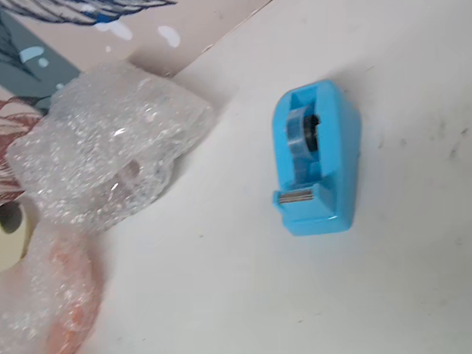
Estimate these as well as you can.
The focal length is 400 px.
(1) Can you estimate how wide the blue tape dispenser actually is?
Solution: Just about 0.060 m.
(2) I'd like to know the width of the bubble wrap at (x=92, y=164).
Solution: I'd estimate 0.175 m.
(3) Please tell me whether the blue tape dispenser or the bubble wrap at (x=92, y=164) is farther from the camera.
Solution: That's the bubble wrap.
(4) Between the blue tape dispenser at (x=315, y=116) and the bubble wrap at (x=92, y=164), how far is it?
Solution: roughly 0.221 m
